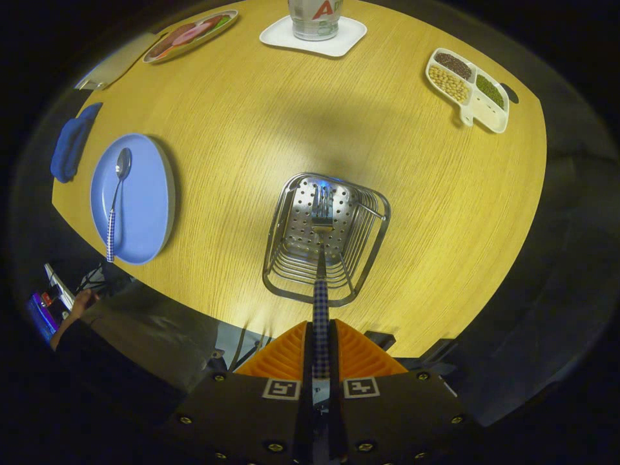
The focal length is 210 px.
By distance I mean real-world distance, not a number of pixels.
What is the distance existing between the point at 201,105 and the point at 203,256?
235 mm

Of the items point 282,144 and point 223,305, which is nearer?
point 282,144

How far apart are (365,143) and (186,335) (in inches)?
21.84

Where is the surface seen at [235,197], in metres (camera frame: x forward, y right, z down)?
(0.238, -0.089, -0.047)

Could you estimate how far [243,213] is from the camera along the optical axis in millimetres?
243

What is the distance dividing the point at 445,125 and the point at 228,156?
27.4 centimetres

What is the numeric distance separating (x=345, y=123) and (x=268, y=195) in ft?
0.424

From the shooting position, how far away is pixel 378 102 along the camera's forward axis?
0.196 metres

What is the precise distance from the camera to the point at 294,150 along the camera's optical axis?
0.220 m

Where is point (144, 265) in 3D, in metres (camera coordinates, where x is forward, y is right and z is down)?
(0.273, -0.281, 0.059)

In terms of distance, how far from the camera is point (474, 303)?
27.5 cm

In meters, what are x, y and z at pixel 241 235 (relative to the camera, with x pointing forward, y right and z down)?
(0.252, -0.084, 0.004)

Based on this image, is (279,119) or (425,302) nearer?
(279,119)

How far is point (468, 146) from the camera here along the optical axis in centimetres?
20.2

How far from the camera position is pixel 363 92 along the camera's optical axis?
193mm

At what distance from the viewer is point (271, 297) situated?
10.89 inches

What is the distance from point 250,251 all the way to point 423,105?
0.309 meters

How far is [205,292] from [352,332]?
0.814ft

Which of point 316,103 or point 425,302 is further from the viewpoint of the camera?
point 425,302

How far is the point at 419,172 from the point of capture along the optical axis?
0.721 feet

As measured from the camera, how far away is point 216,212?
0.799 ft
